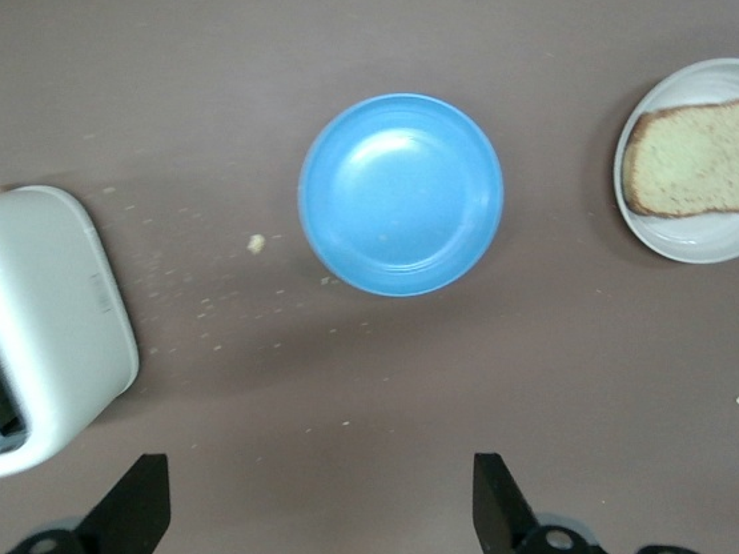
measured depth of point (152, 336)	22 in
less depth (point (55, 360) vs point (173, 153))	Point (55, 360)
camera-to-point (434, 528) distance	25 in
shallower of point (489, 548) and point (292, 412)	Point (489, 548)
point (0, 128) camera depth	20 in
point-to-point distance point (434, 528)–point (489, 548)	22 in
